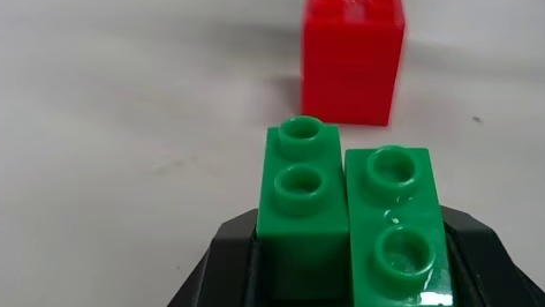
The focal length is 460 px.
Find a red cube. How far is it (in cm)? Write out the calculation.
Location: (350, 47)
Endpoints: (302, 46), (401, 51)
Span in the image = √((401 − 302)² + (51 − 46)²) = 99 px
Real span ≈ 3.2 cm
Distance = focal length × real span ÷ span in the image = 460 × 3.2 ÷ 99 = 14.9 cm
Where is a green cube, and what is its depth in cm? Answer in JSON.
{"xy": [356, 232], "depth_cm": 7.7}
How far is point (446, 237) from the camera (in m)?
0.080
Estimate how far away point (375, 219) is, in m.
0.078
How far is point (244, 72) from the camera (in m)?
0.185
